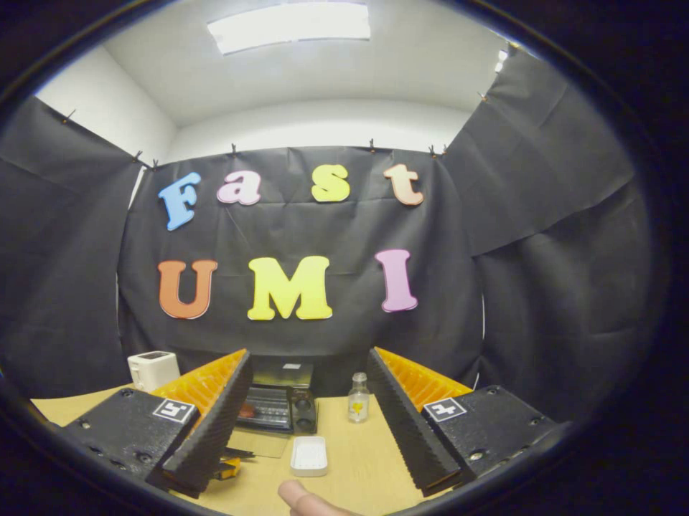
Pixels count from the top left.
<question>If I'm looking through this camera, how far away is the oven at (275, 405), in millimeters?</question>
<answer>About 569 millimeters.</answer>
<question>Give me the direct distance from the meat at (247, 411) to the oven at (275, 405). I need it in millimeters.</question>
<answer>About 101 millimeters.</answer>
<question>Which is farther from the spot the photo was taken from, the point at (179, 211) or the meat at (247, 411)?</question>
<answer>The point at (179, 211).</answer>
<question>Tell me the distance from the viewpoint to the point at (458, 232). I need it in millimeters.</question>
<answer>About 1074 millimeters.</answer>
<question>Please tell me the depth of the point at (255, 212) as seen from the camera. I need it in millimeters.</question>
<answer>About 1022 millimeters.</answer>
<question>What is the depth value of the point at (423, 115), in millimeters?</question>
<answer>About 1839 millimeters.</answer>
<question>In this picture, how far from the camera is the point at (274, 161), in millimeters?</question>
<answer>About 1128 millimeters.</answer>
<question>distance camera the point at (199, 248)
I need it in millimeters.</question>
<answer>About 918 millimeters.</answer>
